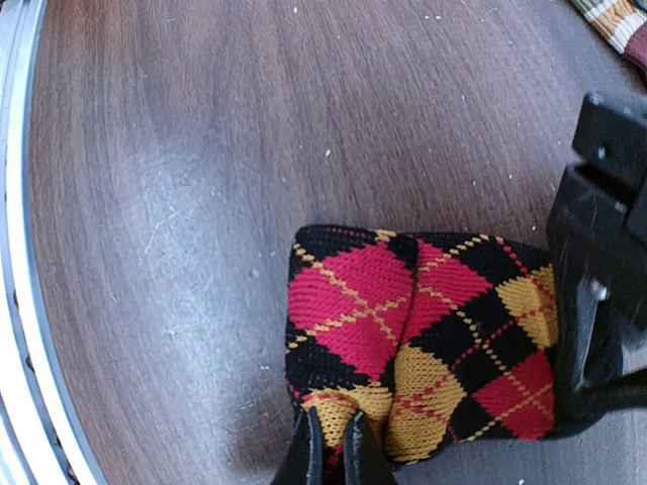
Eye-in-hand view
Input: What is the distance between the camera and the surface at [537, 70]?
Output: 13.0 cm
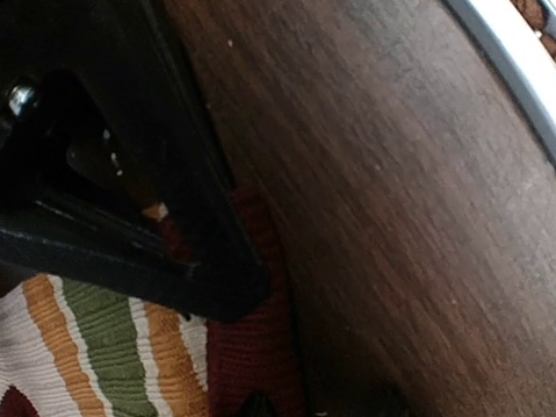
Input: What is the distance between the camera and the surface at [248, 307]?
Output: 8.6 cm
